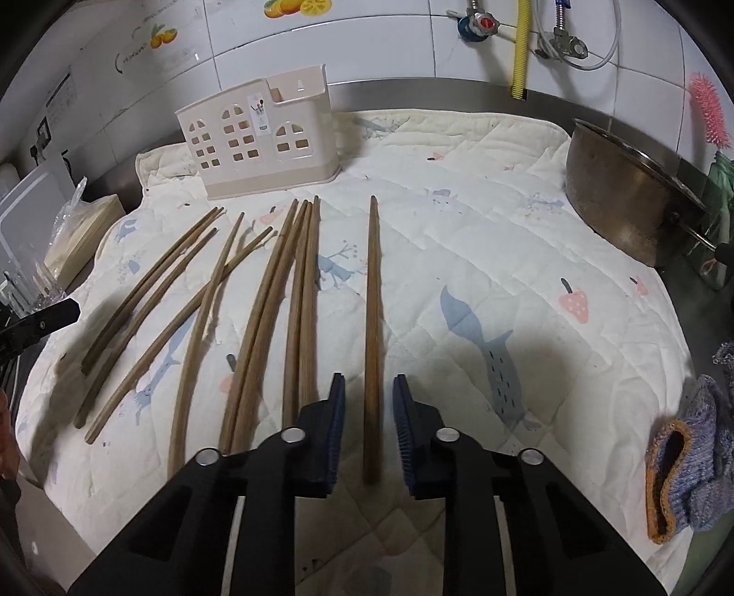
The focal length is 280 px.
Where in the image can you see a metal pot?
(629, 202)

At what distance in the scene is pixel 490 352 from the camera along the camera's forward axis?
13.6cm

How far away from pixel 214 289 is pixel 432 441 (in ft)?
0.608

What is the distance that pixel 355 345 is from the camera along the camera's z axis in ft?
0.491

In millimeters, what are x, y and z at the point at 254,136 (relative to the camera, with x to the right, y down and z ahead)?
(-125, -196, 253)

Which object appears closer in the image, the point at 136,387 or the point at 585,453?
the point at 585,453

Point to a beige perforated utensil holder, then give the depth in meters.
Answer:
[262,138], 0.255 meters

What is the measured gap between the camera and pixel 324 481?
0.209 feet

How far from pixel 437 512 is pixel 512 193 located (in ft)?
0.959

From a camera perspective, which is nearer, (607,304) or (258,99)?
(607,304)

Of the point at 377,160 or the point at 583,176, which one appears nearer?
the point at 583,176

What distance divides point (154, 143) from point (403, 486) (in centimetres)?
60.4

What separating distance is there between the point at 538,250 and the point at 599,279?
57 millimetres

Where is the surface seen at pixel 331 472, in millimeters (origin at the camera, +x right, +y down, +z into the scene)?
(-10, 44, 69)

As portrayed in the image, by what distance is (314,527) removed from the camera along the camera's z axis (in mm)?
90

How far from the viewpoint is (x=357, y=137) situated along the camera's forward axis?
0.339 m

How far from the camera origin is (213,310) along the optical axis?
182mm

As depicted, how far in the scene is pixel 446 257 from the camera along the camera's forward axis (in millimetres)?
190

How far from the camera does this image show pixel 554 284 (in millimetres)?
162
